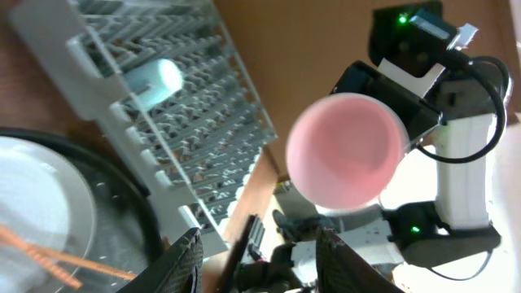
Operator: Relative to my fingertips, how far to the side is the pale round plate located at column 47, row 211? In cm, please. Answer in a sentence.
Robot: That's 26.0 cm left.
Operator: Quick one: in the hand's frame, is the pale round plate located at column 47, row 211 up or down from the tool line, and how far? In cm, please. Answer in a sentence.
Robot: You'd move 13.9 cm down.
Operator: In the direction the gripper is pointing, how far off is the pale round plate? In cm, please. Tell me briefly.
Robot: Around 18.1 cm forward.
